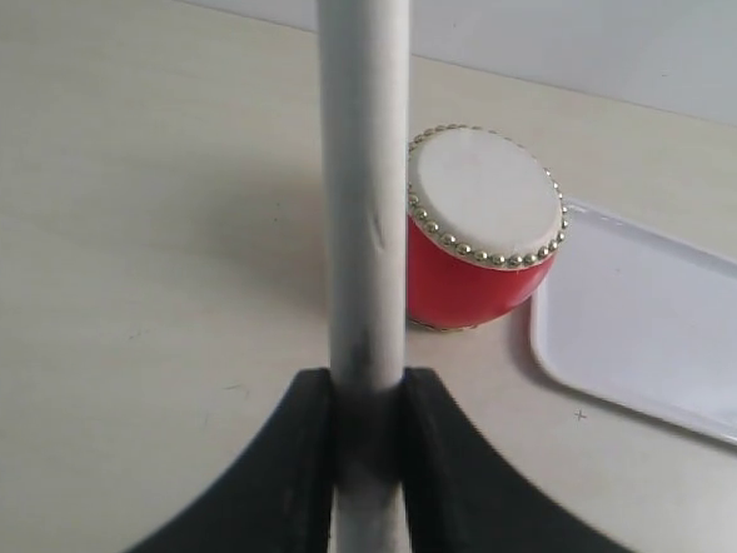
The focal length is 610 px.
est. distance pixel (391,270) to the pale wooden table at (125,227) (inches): 15.2
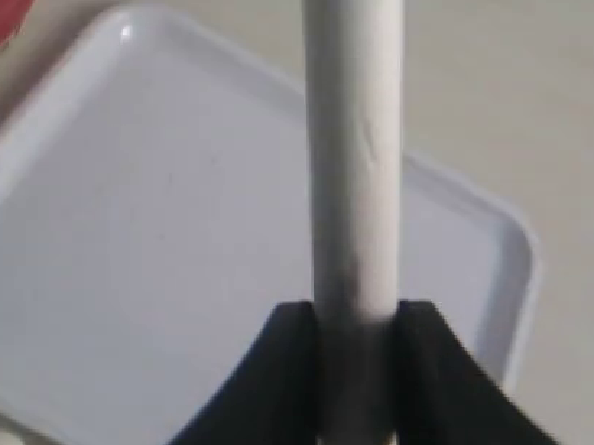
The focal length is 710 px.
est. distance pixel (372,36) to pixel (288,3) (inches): 12.8
